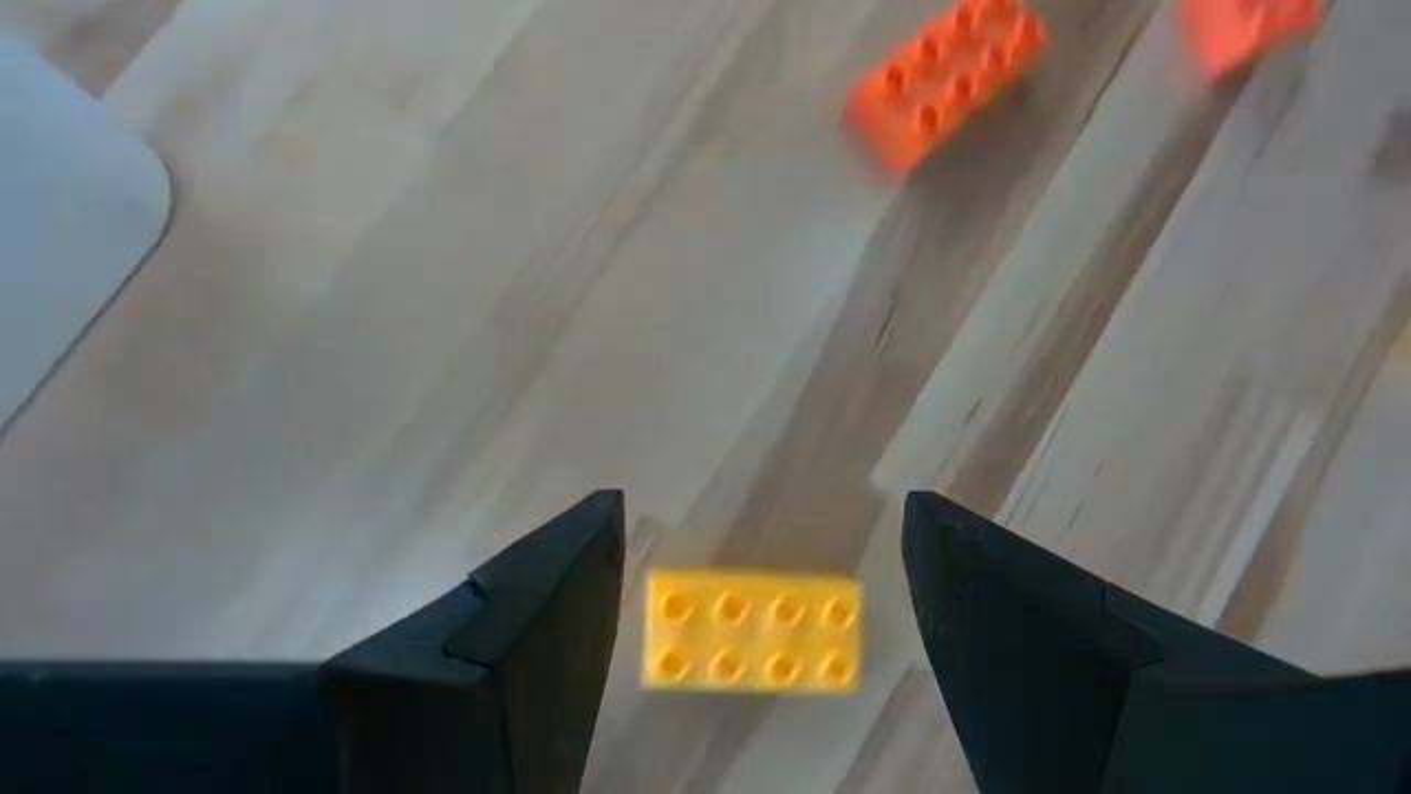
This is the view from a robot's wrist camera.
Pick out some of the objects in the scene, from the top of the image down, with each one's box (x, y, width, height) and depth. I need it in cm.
orange toy brick: [844, 0, 203, 172]; 22.9 cm
yellow toy brick: [642, 569, 220, 126]; 20.6 cm

